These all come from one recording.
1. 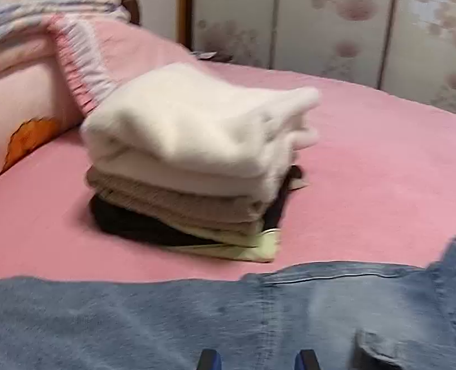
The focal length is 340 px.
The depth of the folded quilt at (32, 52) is 65.0cm.
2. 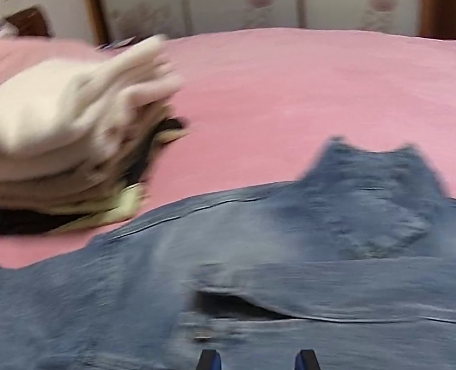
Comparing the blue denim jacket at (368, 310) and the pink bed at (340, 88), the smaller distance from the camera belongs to the blue denim jacket.
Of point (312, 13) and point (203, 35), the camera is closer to point (203, 35).
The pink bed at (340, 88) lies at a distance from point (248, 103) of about 18.8cm.
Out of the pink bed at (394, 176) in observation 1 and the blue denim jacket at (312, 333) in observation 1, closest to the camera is the blue denim jacket.
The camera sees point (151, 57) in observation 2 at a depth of 47.3cm.
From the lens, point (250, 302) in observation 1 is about 32.6cm away.
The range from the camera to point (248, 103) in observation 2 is 63.7cm.
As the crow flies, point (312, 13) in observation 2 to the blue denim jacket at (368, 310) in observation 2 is 196.1cm.
